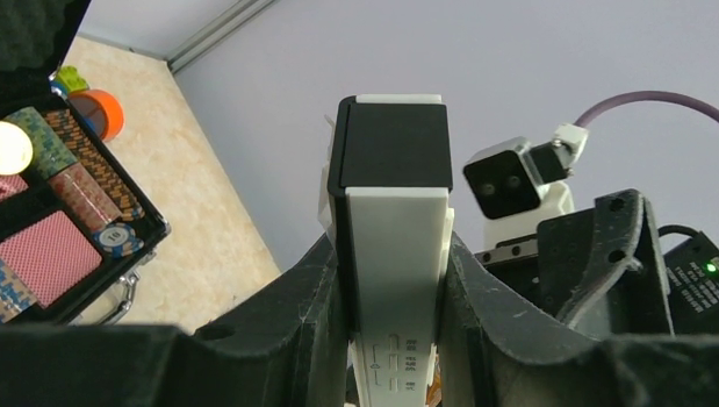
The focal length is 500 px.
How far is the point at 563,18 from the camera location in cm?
77.6

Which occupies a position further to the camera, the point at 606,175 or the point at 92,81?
the point at 606,175

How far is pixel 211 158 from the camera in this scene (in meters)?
0.874

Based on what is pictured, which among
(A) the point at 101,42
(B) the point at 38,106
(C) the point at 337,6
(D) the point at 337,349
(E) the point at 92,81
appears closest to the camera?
(D) the point at 337,349

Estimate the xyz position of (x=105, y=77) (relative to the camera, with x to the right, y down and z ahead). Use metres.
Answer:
(-0.364, -0.181, 0.730)

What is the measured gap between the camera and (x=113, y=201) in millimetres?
546

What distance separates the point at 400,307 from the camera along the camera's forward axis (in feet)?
0.379

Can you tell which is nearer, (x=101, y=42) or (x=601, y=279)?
(x=601, y=279)

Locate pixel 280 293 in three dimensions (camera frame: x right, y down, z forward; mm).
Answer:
(-15, 17, 95)

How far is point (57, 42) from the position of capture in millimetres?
551

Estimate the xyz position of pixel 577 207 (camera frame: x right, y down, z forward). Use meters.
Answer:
(0.354, 0.007, 0.793)

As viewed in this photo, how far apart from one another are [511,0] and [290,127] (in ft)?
1.449

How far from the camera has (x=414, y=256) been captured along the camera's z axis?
10.2 cm

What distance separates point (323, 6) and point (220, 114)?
0.280 metres

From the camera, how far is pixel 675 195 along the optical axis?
75.0 centimetres

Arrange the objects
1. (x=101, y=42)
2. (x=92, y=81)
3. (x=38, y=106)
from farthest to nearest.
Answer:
1. (x=101, y=42)
2. (x=92, y=81)
3. (x=38, y=106)

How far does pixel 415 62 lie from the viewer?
0.848 m

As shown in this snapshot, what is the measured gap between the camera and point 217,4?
875mm

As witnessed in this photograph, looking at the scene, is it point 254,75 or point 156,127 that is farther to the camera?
point 254,75

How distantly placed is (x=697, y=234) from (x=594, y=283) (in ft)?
0.441

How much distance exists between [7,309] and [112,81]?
438mm

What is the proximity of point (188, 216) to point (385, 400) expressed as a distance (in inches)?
24.92

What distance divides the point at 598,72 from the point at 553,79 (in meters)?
0.070
